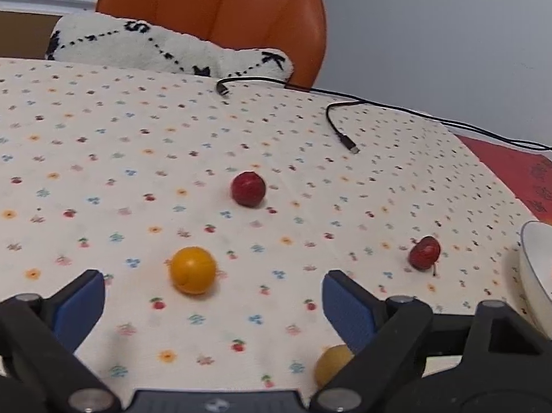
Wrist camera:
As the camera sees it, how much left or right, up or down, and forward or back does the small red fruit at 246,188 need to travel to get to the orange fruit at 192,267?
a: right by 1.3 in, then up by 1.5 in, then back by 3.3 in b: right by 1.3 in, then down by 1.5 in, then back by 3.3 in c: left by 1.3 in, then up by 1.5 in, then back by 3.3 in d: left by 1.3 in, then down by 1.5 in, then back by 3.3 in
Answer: d
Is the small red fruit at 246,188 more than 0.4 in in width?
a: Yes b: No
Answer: a
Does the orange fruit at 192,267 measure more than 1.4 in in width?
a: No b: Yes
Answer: a
